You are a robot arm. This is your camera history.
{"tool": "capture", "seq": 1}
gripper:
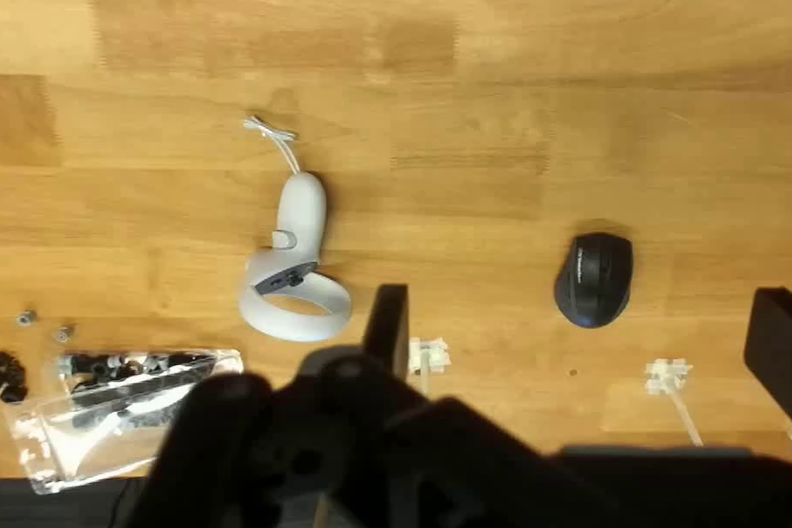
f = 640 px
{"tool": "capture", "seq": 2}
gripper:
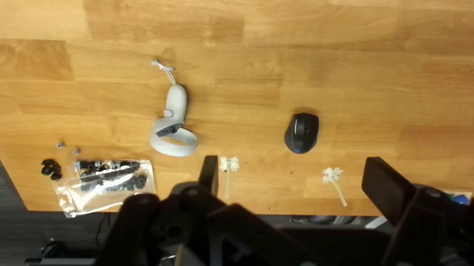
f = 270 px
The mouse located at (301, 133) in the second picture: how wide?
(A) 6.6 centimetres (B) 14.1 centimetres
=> A
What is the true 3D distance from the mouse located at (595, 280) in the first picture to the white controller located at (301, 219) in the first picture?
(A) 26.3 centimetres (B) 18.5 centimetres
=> A
